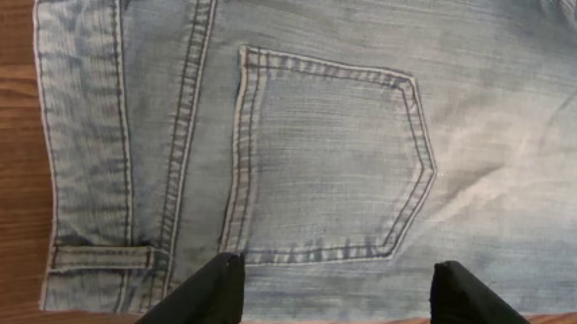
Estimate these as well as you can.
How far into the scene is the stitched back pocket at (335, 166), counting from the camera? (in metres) Roughly 0.279 metres.
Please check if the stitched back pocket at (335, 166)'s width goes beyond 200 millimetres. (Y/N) N.
